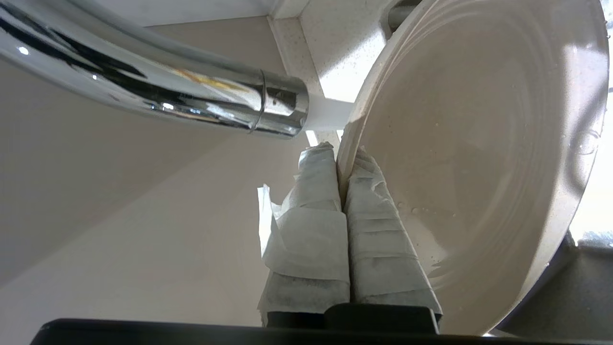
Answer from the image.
Prompt: depth of the spot at (585, 244)
Response: 16.5 inches.

